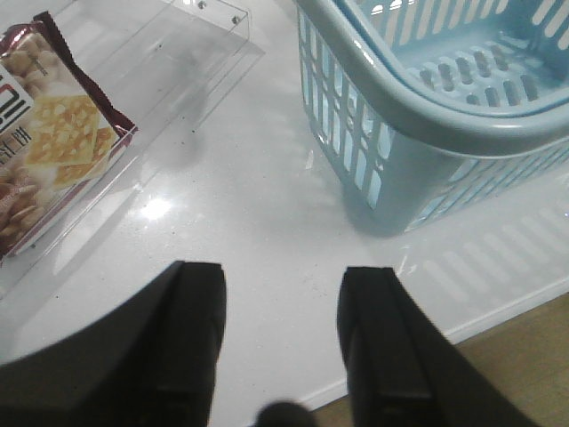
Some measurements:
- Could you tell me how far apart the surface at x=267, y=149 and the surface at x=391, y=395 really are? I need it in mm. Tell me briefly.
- The distance of the surface at x=267, y=149 from the surface at x=391, y=395 is about 340 mm.
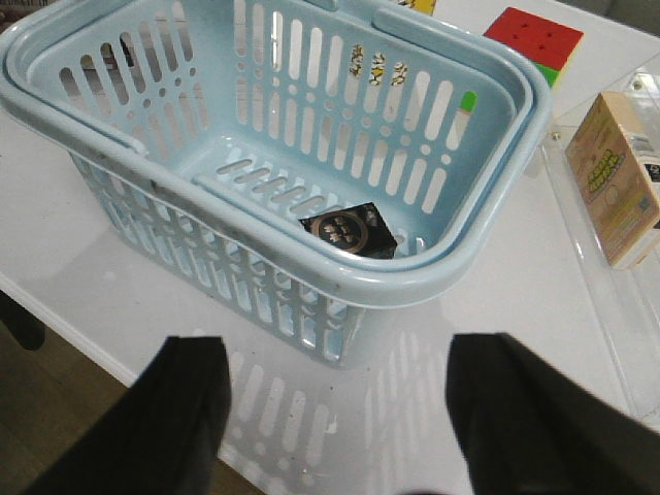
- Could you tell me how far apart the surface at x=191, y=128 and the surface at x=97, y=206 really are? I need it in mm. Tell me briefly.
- The distance of the surface at x=191, y=128 from the surface at x=97, y=206 is about 114 mm.
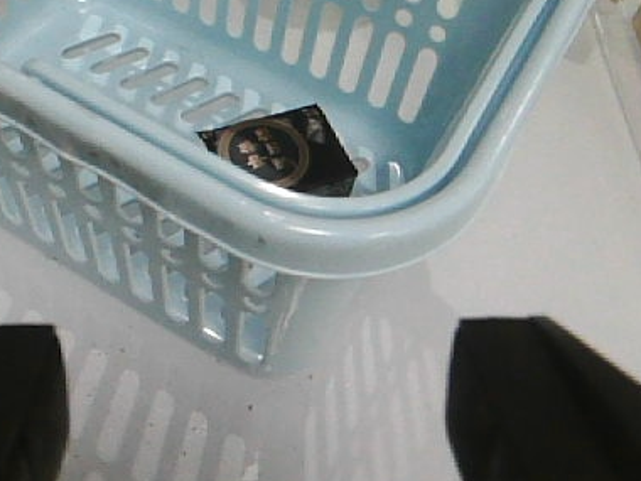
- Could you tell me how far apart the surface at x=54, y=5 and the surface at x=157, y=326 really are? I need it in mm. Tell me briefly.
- The distance of the surface at x=54, y=5 from the surface at x=157, y=326 is about 222 mm.
